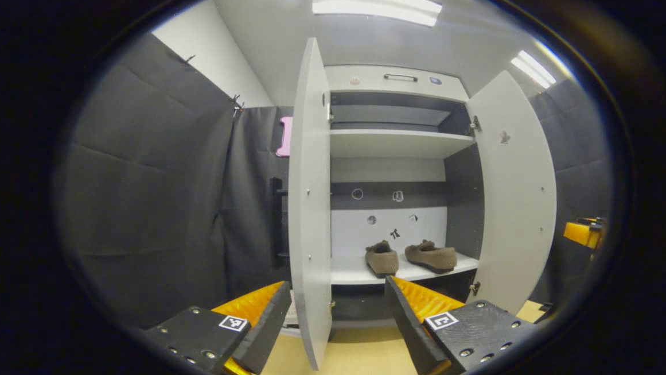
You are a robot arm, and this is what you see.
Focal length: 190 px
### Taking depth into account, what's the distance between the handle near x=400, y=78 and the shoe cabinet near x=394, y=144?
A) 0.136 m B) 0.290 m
B

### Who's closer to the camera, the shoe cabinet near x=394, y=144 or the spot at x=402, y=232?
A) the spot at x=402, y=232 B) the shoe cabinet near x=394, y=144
B

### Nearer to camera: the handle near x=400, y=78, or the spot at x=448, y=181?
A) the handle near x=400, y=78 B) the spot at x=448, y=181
A

